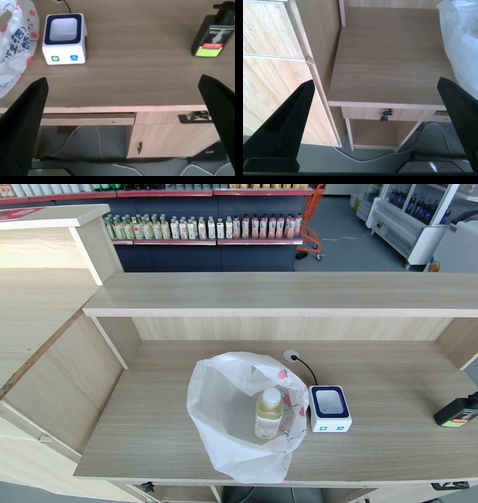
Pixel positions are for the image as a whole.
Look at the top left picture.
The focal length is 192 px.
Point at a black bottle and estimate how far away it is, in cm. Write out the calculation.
Position in the image: (216, 33)
Edge pixels: (204, 56), (232, 1)
Span in pixels = sqrt((232 - 204)^2 + (56 - 1)^2) = 62 px
Real span: about 13.1 cm
Depth = focal length * real span / span in pixels = 192 * 13.1 / 62 = 40.6 cm
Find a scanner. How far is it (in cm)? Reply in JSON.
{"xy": [64, 40], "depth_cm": 43.7}
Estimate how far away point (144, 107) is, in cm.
41.6
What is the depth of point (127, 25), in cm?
54.0
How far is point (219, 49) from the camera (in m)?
0.443
